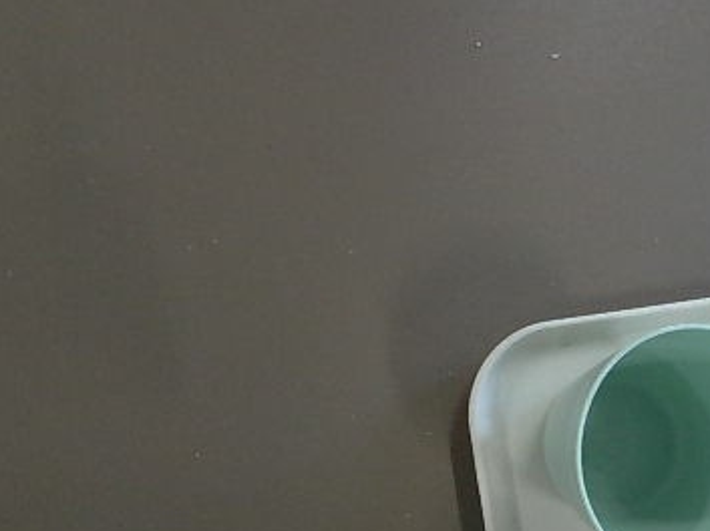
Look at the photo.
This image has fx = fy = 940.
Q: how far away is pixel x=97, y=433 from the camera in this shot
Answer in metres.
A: 0.344 m
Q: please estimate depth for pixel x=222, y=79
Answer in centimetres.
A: 36.5 cm
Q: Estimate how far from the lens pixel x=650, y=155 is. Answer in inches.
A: 14.5 in
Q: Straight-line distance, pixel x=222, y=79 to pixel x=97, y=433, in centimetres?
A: 13.9 cm
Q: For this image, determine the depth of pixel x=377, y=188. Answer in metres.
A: 0.361 m
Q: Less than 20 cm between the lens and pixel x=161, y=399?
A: no
